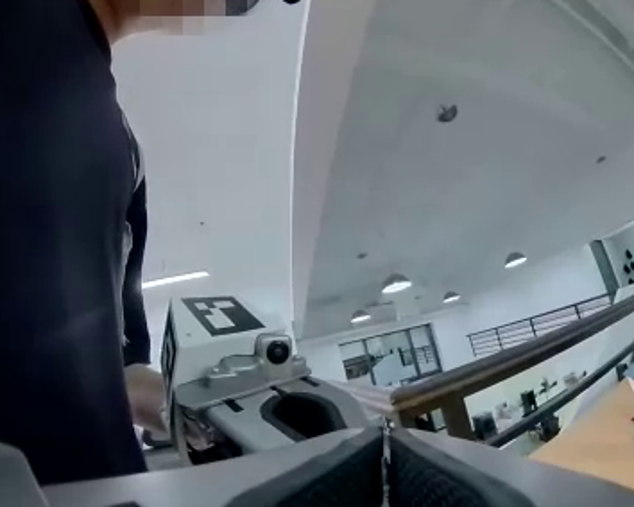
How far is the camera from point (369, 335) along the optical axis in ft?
19.91

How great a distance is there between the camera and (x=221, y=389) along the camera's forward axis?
173mm

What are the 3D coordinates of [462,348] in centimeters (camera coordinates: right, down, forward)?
(332.2, 219.2, 533.8)

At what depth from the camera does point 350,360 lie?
5935 millimetres

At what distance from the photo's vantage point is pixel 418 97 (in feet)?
7.88

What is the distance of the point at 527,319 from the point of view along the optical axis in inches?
175.58

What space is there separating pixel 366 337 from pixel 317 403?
6301 mm

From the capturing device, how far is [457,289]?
5818mm

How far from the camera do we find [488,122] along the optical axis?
2.54m

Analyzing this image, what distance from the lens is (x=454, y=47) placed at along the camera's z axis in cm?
186.1

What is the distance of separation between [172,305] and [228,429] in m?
0.12

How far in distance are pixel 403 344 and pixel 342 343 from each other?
144.9cm

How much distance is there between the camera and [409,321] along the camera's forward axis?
5965mm

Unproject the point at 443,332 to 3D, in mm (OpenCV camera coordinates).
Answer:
(2945, 1859, 5695)

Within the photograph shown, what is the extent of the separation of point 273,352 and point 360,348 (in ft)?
20.60

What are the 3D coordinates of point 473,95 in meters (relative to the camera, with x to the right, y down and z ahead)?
(1.463, -1.670, 2.271)
